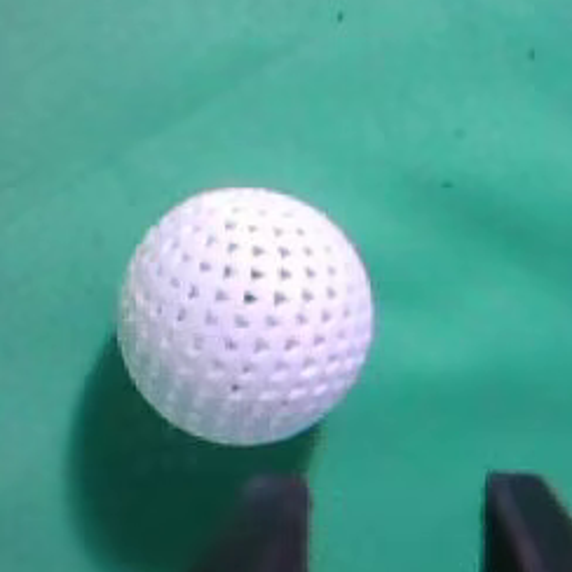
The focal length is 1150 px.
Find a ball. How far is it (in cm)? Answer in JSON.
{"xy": [247, 315], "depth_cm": 16.6}
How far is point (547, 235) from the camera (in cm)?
21.5
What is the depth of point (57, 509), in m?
0.20
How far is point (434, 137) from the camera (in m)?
0.21
